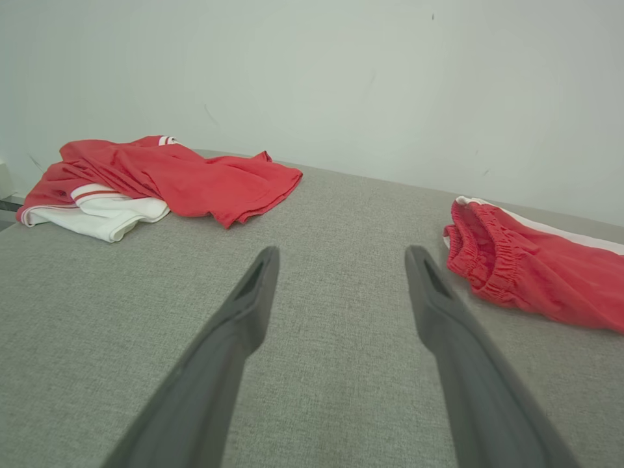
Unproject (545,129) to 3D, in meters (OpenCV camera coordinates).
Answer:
(0.445, -0.201, 0.567)

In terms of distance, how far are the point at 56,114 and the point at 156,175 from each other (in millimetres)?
612

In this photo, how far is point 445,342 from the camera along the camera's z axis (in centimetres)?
7.3

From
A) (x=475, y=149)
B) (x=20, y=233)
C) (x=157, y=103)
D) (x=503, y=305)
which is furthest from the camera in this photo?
(x=157, y=103)

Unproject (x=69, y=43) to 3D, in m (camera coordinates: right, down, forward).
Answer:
(-0.485, -0.384, 0.672)

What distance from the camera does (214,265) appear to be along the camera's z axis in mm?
285

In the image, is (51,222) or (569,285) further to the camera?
(51,222)

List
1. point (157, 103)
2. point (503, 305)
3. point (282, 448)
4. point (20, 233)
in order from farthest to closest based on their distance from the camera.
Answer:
point (157, 103), point (20, 233), point (503, 305), point (282, 448)

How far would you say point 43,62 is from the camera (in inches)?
27.70

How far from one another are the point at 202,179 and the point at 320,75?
36.7cm

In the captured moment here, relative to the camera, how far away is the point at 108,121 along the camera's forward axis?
742mm

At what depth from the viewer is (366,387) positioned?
20.5cm

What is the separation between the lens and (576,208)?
24.49 inches

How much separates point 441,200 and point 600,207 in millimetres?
455

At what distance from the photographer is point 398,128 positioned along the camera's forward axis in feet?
2.043

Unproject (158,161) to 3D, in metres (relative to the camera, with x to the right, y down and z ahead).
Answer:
(-0.174, -0.083, 0.384)

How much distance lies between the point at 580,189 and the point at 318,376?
27.65 inches

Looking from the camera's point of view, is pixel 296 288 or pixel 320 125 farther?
pixel 320 125

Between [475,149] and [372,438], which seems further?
[475,149]

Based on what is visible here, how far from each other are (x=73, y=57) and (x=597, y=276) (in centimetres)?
94.6

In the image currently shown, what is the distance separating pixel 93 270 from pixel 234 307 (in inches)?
10.03

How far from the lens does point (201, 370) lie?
6.4cm

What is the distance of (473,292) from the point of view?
0.866 ft
